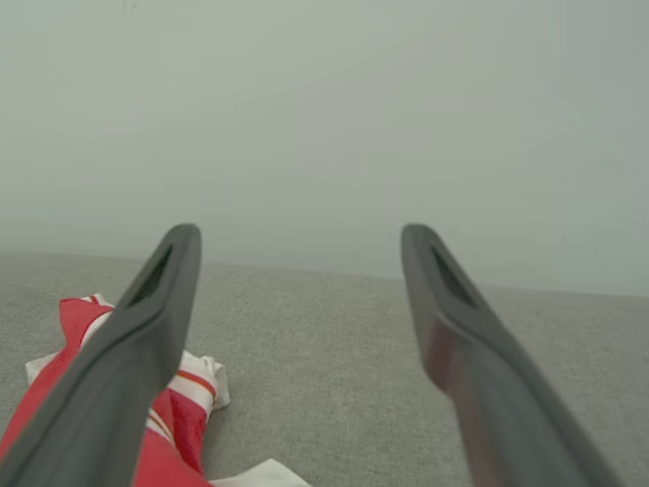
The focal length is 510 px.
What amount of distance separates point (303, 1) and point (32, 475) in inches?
22.07

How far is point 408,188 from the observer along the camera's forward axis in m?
0.61

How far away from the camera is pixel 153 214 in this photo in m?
0.67

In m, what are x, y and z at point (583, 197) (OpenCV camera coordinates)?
(0.294, -0.053, 0.582)

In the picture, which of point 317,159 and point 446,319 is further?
point 317,159

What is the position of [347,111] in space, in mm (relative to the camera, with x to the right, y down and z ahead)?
(26, -154, 577)

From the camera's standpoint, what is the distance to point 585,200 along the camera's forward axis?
0.58 meters

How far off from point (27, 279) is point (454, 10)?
511 millimetres

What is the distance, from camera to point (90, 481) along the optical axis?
0.204ft

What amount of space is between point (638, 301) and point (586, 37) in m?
0.27

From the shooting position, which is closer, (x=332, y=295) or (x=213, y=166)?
(x=332, y=295)

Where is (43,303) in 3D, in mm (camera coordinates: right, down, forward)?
(-243, 52, 419)

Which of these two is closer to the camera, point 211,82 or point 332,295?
point 332,295

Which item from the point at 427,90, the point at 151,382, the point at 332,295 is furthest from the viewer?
the point at 427,90

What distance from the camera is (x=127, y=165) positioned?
2.117 ft

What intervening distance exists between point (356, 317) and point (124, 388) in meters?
0.33

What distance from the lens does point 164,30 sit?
567mm

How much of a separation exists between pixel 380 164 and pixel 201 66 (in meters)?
0.24

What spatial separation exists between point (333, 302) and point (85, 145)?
16.92 inches

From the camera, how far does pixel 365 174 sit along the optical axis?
0.60 m

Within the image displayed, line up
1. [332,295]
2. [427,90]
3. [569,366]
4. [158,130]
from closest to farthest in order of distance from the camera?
1. [569,366]
2. [332,295]
3. [427,90]
4. [158,130]

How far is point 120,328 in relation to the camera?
0.08m

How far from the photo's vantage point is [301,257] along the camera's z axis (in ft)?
2.18
